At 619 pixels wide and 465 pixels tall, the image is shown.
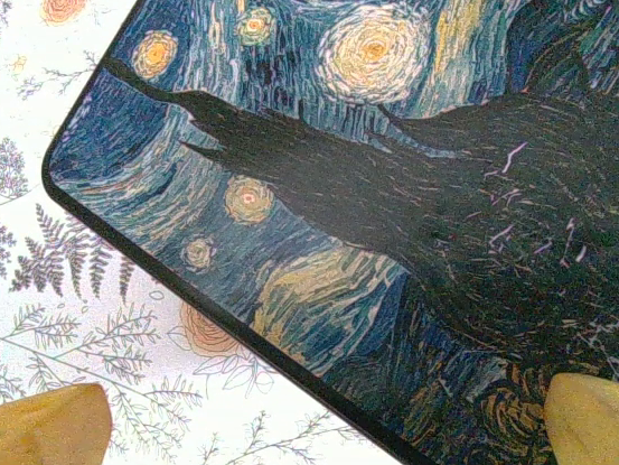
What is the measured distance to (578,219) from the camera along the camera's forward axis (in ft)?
0.334

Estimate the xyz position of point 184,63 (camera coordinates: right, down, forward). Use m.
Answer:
(-0.040, -0.054, 0.141)

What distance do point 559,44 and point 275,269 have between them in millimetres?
94

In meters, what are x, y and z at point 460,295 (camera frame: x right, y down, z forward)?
(0.036, 0.015, 0.103)

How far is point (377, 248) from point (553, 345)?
0.151ft

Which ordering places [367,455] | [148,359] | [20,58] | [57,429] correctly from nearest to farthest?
[57,429] → [367,455] → [148,359] → [20,58]

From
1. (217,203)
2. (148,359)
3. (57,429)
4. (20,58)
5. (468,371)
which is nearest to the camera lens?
(57,429)

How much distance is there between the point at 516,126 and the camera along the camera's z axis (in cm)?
11.0

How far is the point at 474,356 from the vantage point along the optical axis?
3.92 inches

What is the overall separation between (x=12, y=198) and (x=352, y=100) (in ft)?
0.815

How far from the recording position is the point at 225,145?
0.130 m

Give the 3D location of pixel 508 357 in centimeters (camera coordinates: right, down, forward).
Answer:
(4.6, 2.9, 9.8)

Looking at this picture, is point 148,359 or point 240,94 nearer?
point 240,94

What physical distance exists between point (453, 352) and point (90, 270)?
21.2cm

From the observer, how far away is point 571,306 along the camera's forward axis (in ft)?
0.319

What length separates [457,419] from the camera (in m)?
0.097

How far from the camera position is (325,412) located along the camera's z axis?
190 millimetres

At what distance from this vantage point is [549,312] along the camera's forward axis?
0.321ft

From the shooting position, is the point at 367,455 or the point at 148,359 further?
the point at 148,359

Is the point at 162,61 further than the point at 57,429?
Yes

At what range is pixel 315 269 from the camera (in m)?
0.114

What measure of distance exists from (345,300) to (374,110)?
2.05 inches

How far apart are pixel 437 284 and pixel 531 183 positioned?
0.034 m
